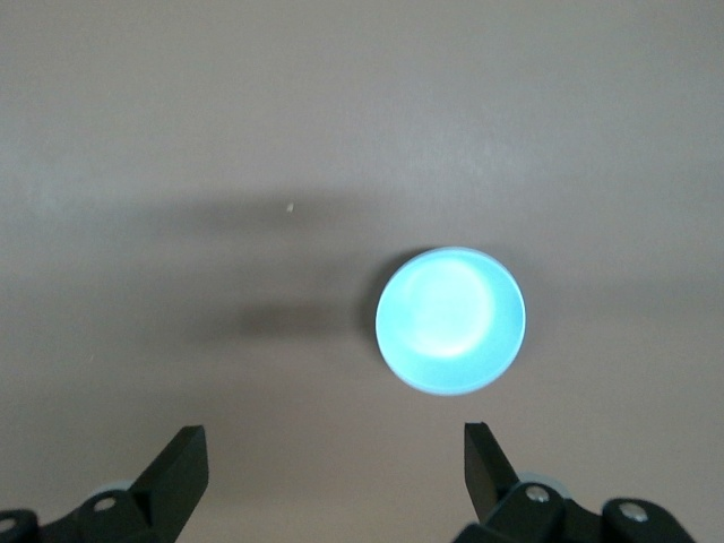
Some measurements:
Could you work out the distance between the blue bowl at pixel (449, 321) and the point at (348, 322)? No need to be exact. 91 millimeters.
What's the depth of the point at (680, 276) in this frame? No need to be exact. 388 millimeters.
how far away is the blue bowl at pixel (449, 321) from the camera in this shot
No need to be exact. 393 millimeters.
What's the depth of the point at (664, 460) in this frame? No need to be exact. 422 millimeters.
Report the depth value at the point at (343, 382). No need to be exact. 410 millimeters.
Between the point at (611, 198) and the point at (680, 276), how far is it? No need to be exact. 97 millimeters.
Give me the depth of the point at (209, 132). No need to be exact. 369 millimeters.
